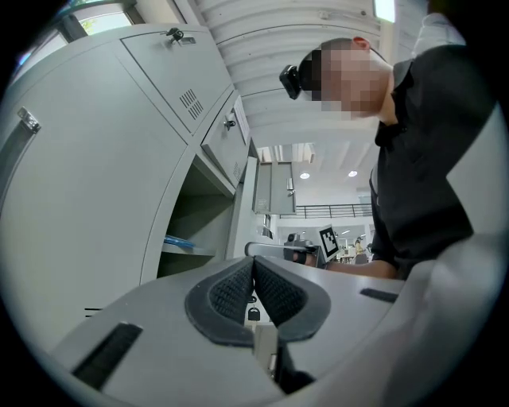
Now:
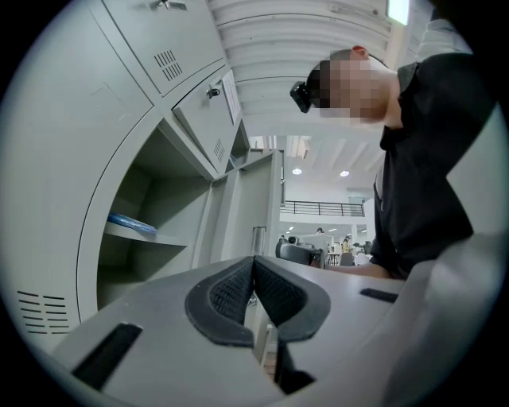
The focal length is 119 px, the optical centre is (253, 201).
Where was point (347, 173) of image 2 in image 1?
[356, 173]
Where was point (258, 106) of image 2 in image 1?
[263, 119]
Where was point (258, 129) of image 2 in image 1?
[264, 141]
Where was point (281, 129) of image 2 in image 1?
[286, 139]
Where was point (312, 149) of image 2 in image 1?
[318, 153]
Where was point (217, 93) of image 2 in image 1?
[233, 124]
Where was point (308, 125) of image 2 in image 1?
[312, 132]
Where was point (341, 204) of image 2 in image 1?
[352, 205]
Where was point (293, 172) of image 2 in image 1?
[301, 176]
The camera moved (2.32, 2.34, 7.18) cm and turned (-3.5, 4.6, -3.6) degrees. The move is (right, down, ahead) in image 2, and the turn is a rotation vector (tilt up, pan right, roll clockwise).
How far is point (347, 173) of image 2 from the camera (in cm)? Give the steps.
In image 1: (356, 173)
Lens distortion: too large to triangulate
Depth by eye ≈ 475.8 cm
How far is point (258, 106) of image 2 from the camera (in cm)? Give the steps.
In image 1: (263, 119)
Lens distortion: too large to triangulate
Depth by eye ≈ 144.4 cm
